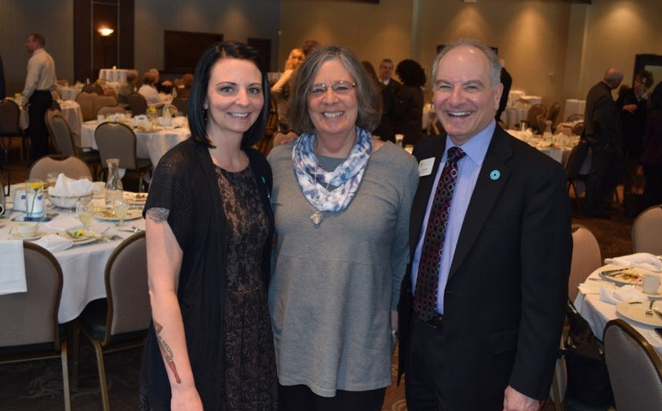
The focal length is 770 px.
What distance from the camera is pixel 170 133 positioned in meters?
8.17

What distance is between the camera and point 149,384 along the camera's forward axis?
2029 mm

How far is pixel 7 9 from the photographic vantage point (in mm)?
16001

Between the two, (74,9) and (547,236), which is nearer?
(547,236)

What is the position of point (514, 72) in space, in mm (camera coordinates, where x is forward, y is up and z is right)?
(18240, 3148, 4367)

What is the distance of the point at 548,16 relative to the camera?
17.7m

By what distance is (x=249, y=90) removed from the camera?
2035 millimetres

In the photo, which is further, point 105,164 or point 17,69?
point 17,69

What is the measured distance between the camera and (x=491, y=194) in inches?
80.4

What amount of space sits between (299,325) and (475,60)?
2.91 ft

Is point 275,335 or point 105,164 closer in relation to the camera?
point 275,335

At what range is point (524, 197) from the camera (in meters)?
2.02

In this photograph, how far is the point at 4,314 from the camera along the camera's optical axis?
3188 mm

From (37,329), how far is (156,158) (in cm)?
491

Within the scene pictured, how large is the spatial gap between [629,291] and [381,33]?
691 inches

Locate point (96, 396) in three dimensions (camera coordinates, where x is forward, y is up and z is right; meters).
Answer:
(3.81, -0.96, -1.17)

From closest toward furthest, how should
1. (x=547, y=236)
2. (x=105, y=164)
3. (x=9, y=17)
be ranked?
1. (x=547, y=236)
2. (x=105, y=164)
3. (x=9, y=17)

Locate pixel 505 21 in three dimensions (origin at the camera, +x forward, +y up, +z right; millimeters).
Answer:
(18250, 4367, 4133)

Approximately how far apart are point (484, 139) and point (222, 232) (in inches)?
30.4

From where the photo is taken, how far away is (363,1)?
19.8 meters

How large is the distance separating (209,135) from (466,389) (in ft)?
3.26

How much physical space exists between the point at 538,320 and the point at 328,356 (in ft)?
1.90

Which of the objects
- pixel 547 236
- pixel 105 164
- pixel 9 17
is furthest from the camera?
pixel 9 17
